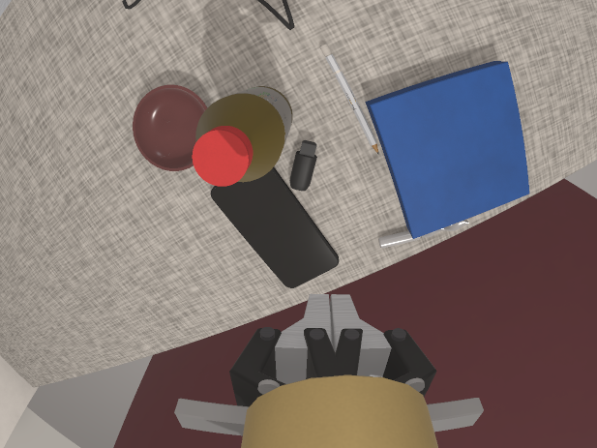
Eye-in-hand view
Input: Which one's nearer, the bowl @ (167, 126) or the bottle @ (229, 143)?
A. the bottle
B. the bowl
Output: A
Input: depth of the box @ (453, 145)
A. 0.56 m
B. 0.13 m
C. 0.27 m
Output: C
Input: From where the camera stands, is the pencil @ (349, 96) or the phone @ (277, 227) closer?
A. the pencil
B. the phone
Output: A
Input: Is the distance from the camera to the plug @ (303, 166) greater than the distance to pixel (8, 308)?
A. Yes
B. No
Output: B
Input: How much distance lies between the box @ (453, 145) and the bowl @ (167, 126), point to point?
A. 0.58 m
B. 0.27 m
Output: B
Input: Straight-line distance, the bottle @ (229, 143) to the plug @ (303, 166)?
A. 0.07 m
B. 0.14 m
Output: B
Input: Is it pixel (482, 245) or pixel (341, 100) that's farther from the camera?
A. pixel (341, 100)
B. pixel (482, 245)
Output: B
